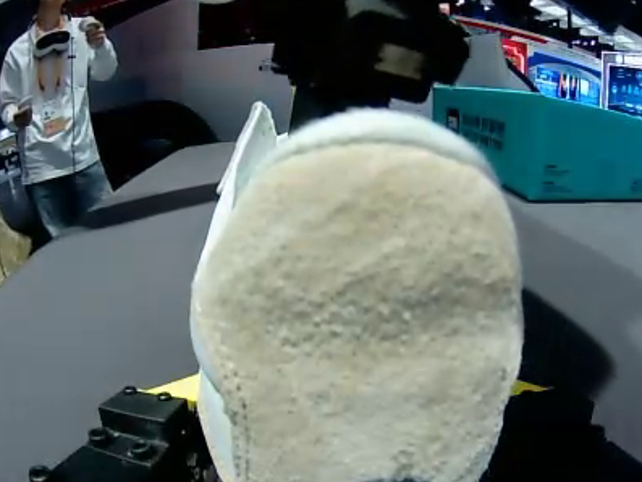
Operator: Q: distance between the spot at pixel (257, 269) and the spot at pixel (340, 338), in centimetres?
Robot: 1.6 cm
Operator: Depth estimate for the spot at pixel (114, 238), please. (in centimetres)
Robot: 33.1 cm
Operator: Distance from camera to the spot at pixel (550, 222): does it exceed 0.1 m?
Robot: yes
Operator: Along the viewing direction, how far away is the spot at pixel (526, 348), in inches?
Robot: 6.2 in
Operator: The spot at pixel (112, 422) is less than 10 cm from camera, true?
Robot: yes
